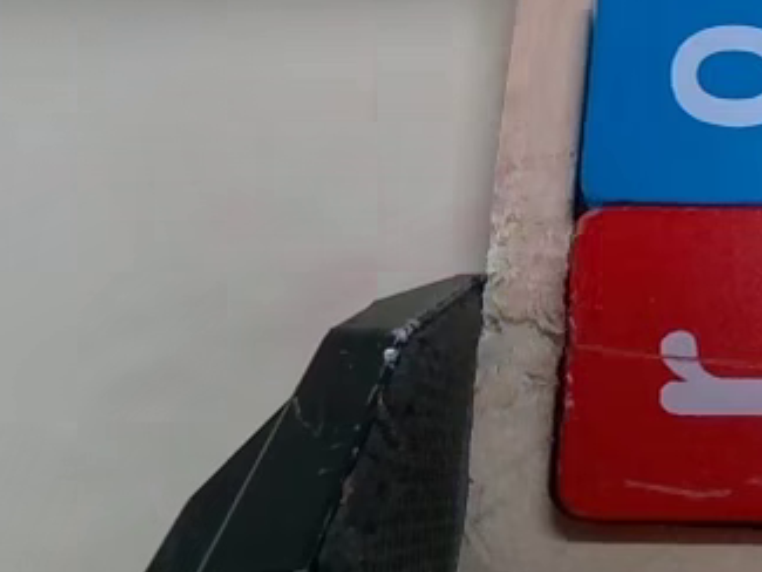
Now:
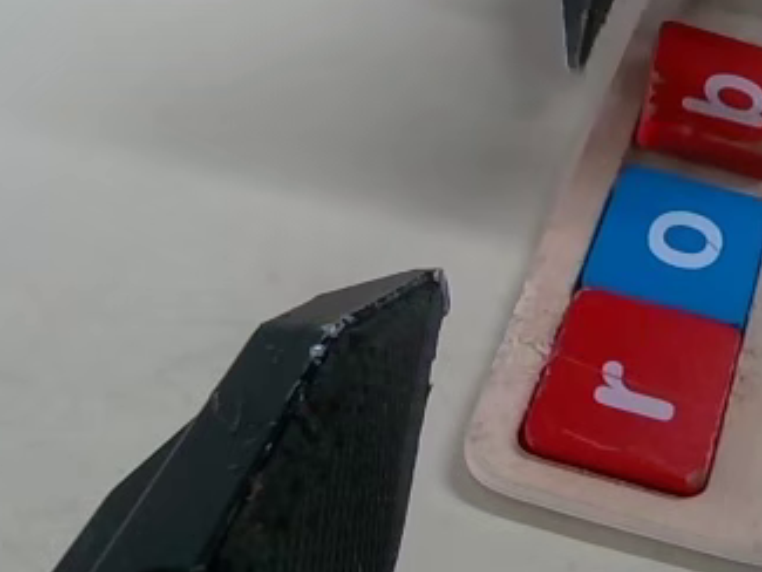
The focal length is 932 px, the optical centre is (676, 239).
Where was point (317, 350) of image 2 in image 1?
on the gripper
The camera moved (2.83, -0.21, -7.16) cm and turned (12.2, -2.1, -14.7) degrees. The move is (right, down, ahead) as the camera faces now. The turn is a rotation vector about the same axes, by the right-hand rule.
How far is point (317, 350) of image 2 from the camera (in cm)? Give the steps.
In image 1: it moves with the camera, so can't triangulate
Depth by eye ≈ 7.2 cm
